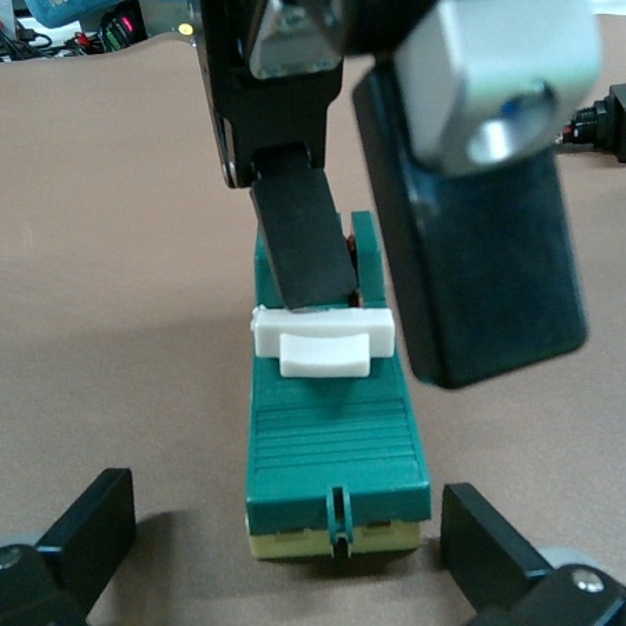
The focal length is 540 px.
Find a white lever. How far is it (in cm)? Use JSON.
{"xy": [324, 344], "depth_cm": 14.3}
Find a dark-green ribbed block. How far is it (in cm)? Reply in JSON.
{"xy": [332, 431], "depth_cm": 13.4}
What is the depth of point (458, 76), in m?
0.061
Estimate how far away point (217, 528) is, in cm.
14.6
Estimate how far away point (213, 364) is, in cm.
19.9
